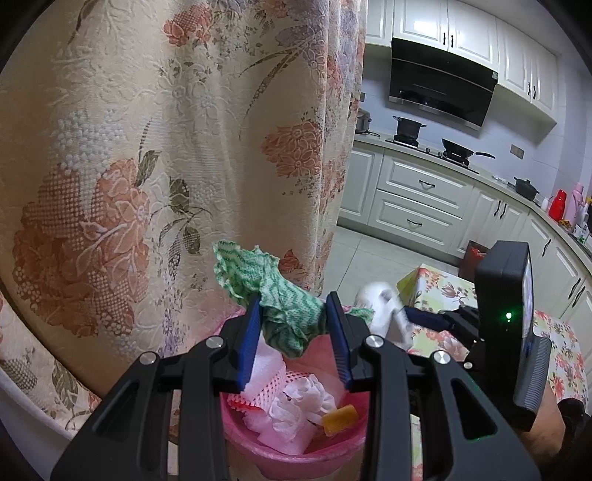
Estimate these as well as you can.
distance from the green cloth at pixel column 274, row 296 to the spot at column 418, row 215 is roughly 1726 mm
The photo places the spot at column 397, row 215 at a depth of 1626 mm.
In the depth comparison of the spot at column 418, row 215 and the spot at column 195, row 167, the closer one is the spot at column 195, row 167.
